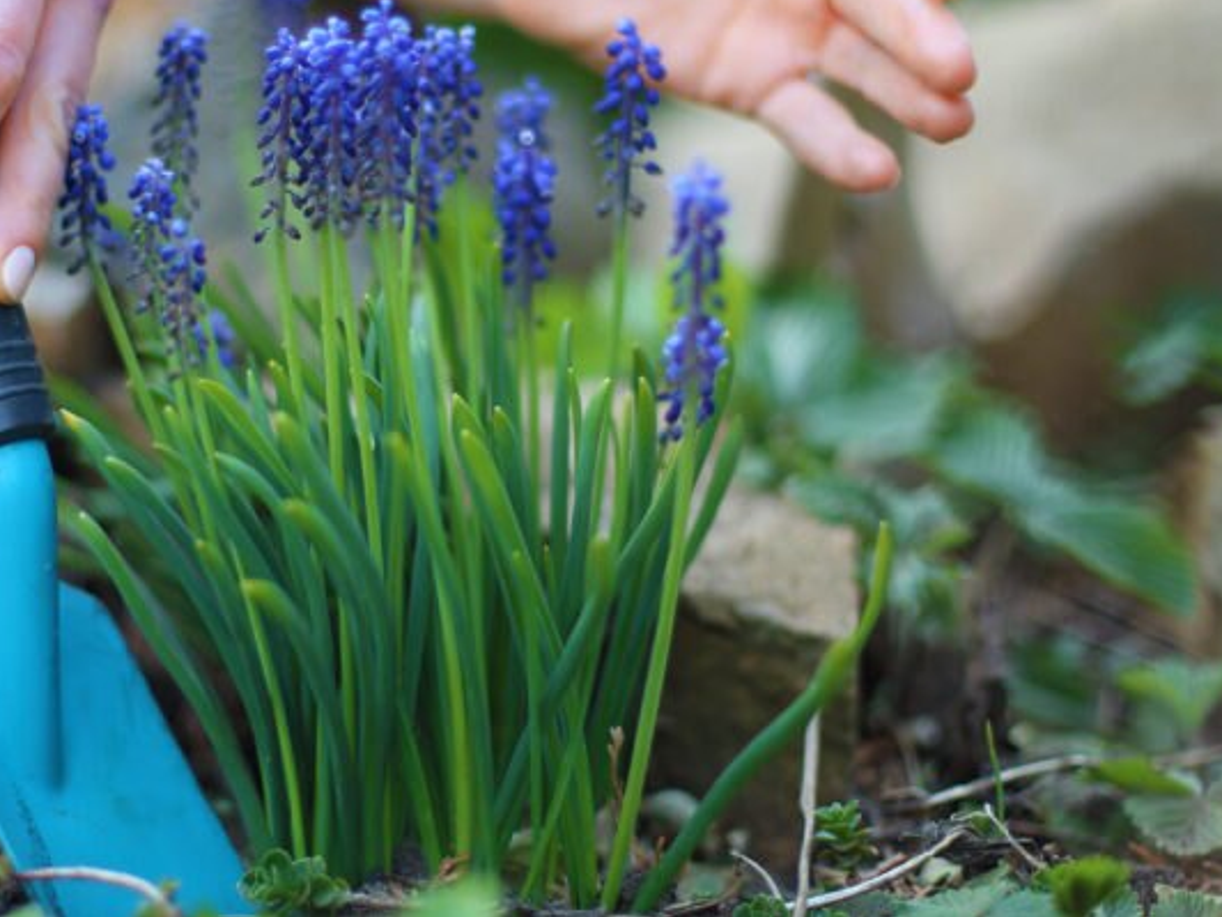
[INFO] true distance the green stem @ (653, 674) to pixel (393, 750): 5.8 centimetres
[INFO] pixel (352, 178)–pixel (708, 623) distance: 15.7 centimetres
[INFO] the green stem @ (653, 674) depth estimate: 34.0 centimetres
